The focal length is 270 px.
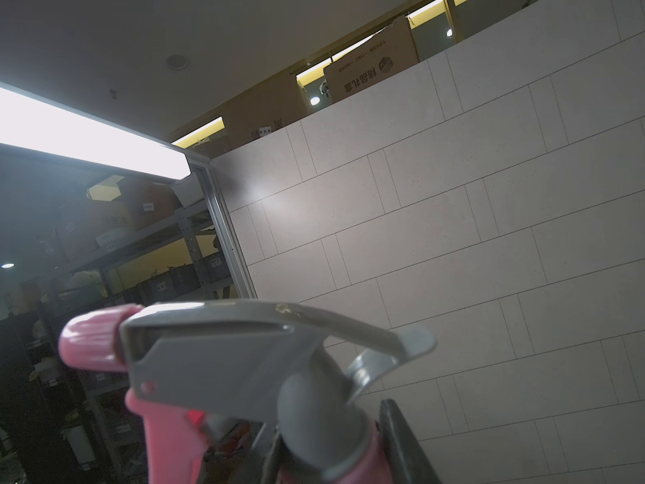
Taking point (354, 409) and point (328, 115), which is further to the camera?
point (328, 115)

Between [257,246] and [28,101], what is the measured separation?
1.391 feet

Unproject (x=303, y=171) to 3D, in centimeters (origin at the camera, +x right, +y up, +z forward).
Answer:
(-4.3, 15.1, 64.6)

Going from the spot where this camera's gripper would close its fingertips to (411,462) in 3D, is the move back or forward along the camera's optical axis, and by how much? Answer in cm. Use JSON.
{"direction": "back", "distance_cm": 2.9}

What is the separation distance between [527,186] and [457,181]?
13.3 cm

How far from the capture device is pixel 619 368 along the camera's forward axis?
0.506 metres

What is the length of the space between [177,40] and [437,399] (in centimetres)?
203.0

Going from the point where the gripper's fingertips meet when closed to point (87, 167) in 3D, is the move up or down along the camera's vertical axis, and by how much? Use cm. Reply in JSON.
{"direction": "up", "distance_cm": 15.6}

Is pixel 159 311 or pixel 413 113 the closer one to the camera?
pixel 159 311

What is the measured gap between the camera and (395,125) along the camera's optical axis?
58.8 centimetres

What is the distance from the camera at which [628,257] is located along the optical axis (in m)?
0.494

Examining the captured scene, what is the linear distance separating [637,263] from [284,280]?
0.724 m

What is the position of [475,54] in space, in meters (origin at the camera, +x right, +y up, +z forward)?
(0.303, 0.343, 0.540)

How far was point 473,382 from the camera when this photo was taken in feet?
1.898

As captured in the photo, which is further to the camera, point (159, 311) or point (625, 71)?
point (625, 71)

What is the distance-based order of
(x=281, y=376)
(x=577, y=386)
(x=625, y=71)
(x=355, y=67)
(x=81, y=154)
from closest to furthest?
(x=281, y=376)
(x=81, y=154)
(x=625, y=71)
(x=577, y=386)
(x=355, y=67)

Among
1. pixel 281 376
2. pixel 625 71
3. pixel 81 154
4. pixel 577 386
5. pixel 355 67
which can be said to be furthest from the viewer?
pixel 355 67

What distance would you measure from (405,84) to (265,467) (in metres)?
0.654

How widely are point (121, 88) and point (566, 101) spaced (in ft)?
7.454

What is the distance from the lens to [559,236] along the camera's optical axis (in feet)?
1.712

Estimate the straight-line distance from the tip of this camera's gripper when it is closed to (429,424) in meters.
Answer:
0.668

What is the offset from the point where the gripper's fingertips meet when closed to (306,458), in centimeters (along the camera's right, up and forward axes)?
(-0.9, -0.4, -1.5)

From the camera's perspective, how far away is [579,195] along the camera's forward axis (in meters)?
0.509

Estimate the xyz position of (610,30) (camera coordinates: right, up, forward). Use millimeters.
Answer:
(514, 349, 480)

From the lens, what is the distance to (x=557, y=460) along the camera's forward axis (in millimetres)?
541

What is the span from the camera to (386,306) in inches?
24.36

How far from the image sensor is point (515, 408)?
21.98 inches
